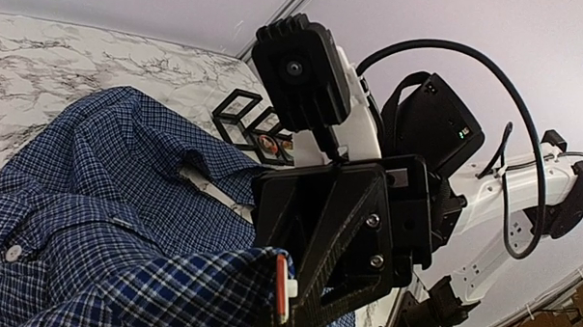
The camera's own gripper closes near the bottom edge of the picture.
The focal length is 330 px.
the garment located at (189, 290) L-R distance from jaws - 3 cm left
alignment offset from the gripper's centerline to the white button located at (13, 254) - 18 cm left, 5 cm down
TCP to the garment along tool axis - 1 cm
